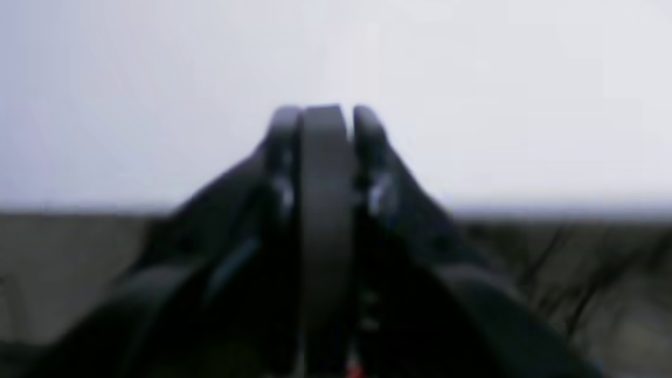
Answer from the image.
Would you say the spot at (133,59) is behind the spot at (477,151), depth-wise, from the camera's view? Yes.
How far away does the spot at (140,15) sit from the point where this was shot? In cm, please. 28.3
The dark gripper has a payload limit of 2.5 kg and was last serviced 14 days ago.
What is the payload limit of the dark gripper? 2.5 kg
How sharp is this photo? The whole picture is quite blurry, with few crisp details.
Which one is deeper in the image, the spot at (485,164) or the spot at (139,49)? spot at (139,49)
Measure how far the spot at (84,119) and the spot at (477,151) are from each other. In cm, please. 17.4
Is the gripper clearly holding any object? no, nothing visible
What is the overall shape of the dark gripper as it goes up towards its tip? tapered, narrowing towards the top
